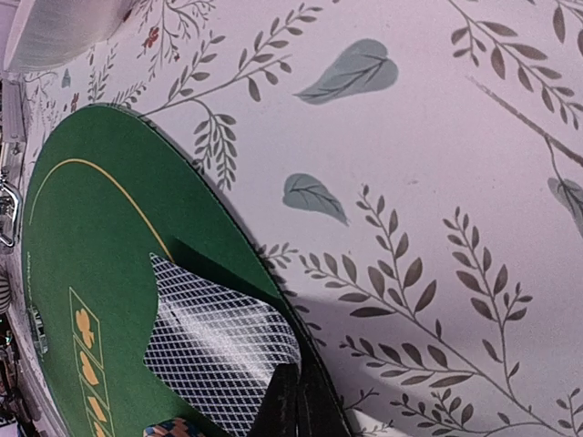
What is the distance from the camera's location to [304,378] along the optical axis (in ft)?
0.275

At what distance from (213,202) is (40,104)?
30.5cm

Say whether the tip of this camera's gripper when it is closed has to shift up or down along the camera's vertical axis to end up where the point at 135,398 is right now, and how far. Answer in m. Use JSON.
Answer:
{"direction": "down", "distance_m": 0.062}

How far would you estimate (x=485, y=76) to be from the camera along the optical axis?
65 mm

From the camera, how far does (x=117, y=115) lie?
145 mm

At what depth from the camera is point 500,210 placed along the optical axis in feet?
0.218

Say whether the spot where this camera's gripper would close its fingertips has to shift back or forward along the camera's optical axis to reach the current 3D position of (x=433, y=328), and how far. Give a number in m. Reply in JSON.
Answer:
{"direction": "back", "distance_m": 0.018}

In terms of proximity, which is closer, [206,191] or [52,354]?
[206,191]

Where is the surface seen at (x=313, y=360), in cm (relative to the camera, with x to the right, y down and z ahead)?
(0.7, 4.6, 9.3)

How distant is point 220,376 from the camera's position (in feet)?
0.351

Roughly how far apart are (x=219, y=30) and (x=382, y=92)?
0.246 ft

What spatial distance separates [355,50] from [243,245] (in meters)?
0.073

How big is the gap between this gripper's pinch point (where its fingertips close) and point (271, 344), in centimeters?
1.4

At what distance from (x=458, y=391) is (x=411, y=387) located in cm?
1.5

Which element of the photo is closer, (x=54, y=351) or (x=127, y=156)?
(x=127, y=156)

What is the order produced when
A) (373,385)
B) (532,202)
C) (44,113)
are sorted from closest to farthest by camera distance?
(532,202)
(373,385)
(44,113)

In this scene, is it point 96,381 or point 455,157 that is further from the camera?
point 96,381

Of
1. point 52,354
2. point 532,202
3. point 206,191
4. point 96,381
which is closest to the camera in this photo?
point 532,202

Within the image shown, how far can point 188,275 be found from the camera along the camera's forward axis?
11.6cm

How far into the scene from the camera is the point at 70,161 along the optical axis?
0.183m

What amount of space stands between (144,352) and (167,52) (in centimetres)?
15.3

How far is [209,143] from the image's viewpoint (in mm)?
112

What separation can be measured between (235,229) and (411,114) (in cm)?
6.7

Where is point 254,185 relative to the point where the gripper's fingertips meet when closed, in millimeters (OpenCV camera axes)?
(-14, -63, 9)

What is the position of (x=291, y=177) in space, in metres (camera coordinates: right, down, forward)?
(-0.001, -0.012, 0.095)

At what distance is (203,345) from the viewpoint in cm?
11.2

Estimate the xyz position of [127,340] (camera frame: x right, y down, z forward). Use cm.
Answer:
(-9.5, 7.1, 15.1)
